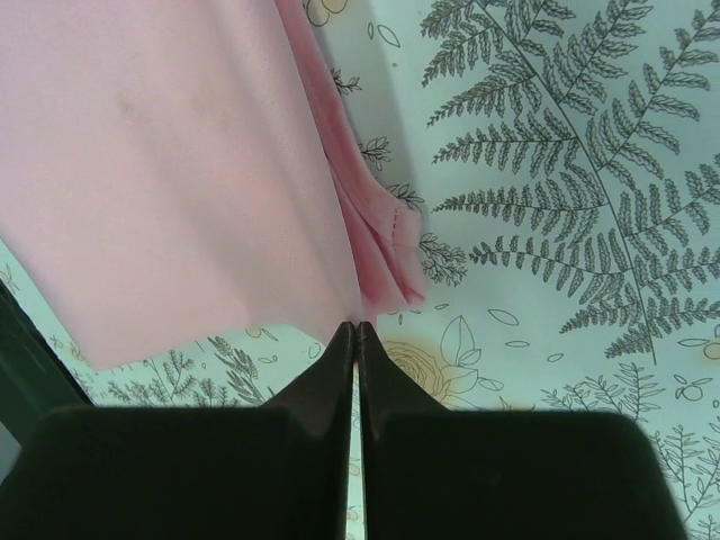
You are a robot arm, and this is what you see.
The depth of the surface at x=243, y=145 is 170 millimeters.
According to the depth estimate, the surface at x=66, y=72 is 181 millimeters from the camera.
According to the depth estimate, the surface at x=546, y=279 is 161 millimeters from the camera.
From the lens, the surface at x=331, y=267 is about 176 millimeters away.
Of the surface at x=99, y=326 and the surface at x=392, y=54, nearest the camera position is the surface at x=392, y=54.
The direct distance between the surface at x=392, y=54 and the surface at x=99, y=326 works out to 222 millimeters.
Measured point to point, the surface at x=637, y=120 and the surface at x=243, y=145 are 134 millimeters apart.
